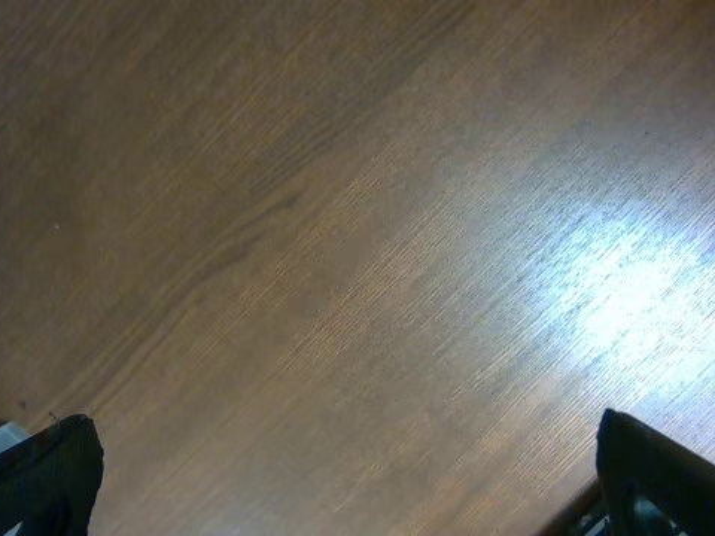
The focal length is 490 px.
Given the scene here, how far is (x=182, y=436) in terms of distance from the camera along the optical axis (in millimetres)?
344

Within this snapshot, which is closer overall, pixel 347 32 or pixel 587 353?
pixel 347 32

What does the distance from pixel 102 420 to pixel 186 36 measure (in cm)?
27.2

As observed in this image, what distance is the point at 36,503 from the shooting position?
74mm

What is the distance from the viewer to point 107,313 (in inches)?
12.85

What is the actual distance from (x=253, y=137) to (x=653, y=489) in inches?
11.49

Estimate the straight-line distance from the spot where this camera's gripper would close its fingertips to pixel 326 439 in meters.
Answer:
0.275

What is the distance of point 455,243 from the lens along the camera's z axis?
13.38 inches

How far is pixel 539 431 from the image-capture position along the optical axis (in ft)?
1.201

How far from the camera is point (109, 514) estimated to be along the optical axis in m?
0.348

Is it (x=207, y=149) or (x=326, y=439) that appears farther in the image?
(x=326, y=439)

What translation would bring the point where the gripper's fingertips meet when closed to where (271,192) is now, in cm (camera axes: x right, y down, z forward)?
(-5.3, -8.5, 22.9)

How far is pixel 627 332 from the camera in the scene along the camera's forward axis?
1.182 feet

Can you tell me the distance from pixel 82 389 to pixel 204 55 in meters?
0.246

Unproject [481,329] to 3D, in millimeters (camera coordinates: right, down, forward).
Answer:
(88, 44, 351)

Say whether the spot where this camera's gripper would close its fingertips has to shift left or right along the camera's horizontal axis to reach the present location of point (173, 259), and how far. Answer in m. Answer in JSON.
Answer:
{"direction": "left", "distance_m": 0.121}

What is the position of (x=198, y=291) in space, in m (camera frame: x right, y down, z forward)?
(-0.110, 0.016, 0.330)

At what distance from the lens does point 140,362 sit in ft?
1.093

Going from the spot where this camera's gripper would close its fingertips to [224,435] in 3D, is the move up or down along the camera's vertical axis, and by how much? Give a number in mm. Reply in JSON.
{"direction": "down", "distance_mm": 87}

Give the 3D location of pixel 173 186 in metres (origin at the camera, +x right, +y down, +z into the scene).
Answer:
(-0.124, -0.055, 0.318)

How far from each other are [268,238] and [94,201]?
120 mm

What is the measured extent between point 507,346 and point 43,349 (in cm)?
32.9

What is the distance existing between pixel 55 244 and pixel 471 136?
0.957 ft

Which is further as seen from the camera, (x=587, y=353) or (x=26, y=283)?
(x=587, y=353)

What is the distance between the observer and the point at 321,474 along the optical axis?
1.171ft
